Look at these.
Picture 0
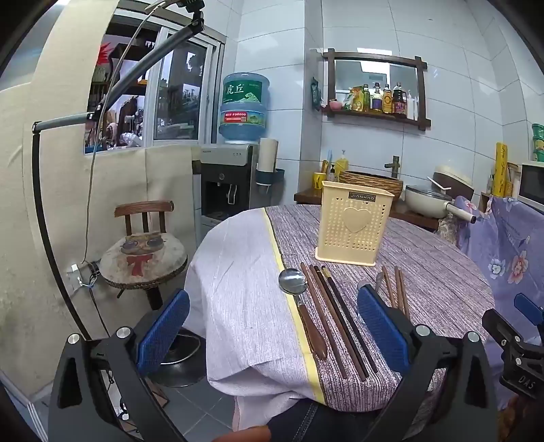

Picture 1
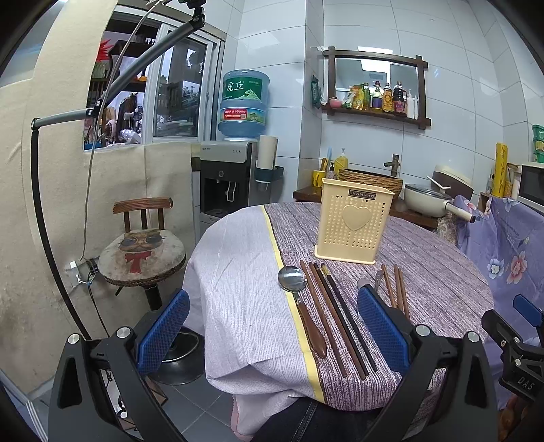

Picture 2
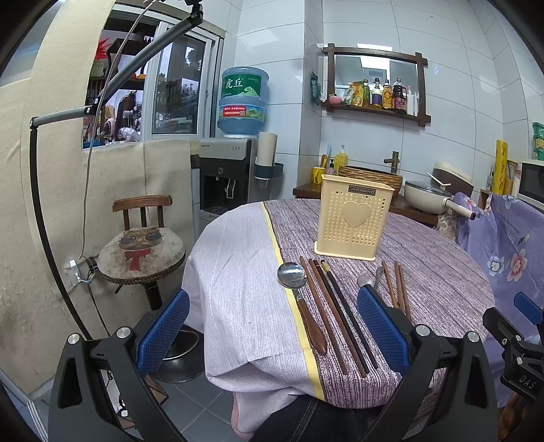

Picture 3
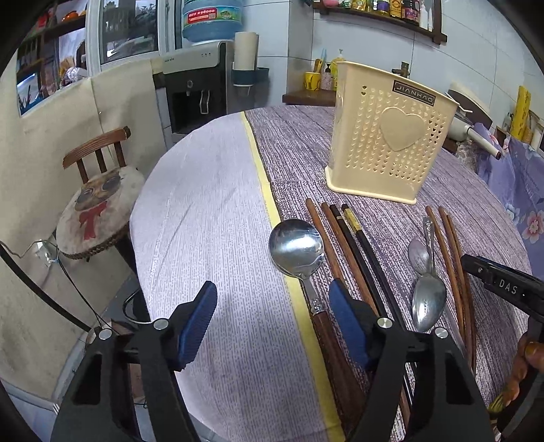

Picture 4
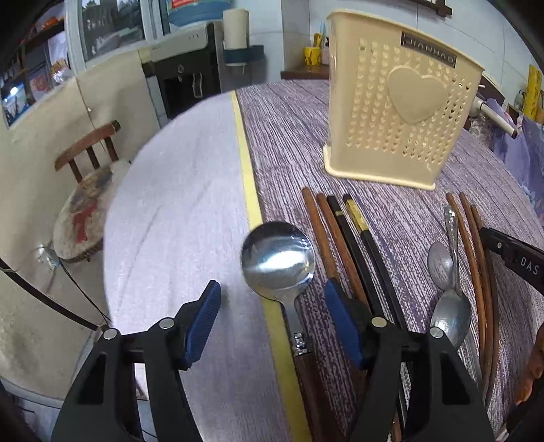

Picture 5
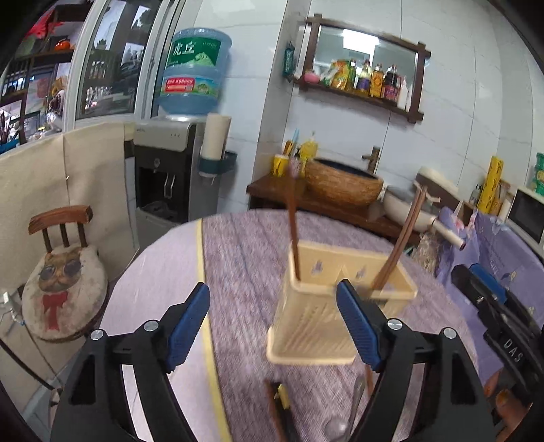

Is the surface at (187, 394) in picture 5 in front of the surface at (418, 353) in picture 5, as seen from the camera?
no
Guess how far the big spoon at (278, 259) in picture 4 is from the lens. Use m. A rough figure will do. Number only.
0.12
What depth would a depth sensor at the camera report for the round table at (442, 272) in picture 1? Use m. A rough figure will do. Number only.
0.36
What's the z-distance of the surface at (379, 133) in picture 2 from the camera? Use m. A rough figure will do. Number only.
1.15
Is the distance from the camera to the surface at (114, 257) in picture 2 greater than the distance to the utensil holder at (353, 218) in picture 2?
yes
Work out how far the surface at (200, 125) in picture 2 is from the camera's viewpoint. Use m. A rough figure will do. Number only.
1.04
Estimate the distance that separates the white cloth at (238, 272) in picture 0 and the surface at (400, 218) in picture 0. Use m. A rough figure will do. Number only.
0.85
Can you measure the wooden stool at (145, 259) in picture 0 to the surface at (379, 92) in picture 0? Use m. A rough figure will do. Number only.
1.53
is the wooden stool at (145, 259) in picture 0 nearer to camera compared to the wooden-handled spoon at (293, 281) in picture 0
no
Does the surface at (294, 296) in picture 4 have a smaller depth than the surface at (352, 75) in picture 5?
yes
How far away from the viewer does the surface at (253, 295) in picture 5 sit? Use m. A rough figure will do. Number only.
0.34
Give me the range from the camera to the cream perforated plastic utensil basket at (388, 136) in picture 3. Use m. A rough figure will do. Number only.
0.18
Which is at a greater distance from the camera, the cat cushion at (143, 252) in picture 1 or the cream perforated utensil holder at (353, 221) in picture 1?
cat cushion
